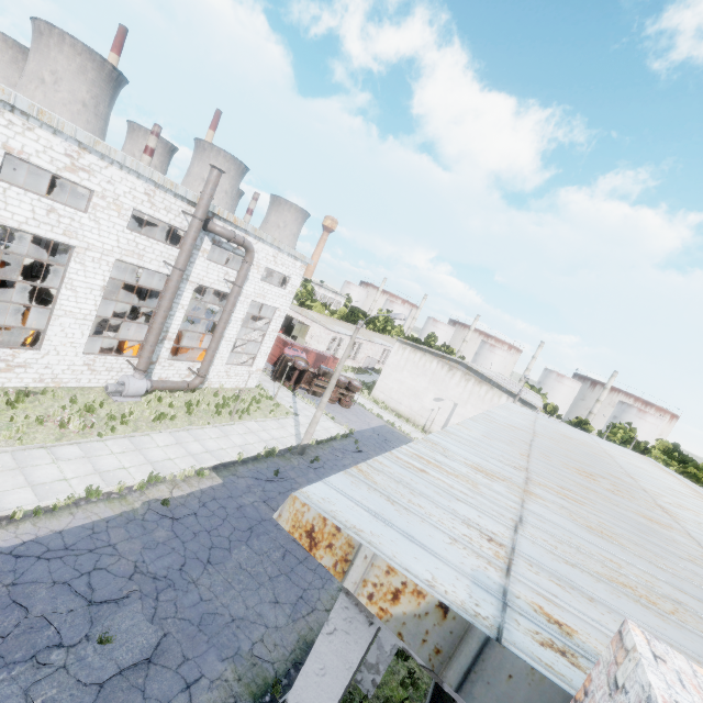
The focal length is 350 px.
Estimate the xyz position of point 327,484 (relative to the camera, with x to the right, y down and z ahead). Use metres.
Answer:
(-0.21, 1.19, 3.13)

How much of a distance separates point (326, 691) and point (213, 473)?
14821mm

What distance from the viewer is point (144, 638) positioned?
8.79m

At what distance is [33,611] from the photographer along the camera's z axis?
8328 mm

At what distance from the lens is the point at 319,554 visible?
2627mm

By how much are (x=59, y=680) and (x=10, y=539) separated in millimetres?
4278

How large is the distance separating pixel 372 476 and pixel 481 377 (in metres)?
36.2

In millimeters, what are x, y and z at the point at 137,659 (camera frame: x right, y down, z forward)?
(-5062, 7300, 8328)

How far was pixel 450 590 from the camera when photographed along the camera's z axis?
2.33 meters

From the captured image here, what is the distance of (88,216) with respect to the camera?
50.0 ft

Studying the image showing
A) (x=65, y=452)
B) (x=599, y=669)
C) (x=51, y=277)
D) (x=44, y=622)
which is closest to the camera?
(x=599, y=669)

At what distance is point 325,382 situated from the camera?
34.2m

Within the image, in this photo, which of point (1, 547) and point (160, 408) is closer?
point (1, 547)

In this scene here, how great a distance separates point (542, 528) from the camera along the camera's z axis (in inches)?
153

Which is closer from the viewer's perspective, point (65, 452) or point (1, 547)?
point (1, 547)

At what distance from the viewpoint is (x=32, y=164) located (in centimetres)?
1325

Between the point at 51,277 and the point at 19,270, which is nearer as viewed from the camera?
the point at 19,270

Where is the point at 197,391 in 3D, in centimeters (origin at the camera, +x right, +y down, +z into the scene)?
(-1035, 269, 2358)

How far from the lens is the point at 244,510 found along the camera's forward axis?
48.6 feet

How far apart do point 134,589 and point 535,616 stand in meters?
11.5

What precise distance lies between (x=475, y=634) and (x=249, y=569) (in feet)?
40.8

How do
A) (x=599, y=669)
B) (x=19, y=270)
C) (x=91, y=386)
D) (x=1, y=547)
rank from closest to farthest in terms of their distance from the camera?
(x=599, y=669) < (x=1, y=547) < (x=91, y=386) < (x=19, y=270)

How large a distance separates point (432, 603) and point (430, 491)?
5.30ft
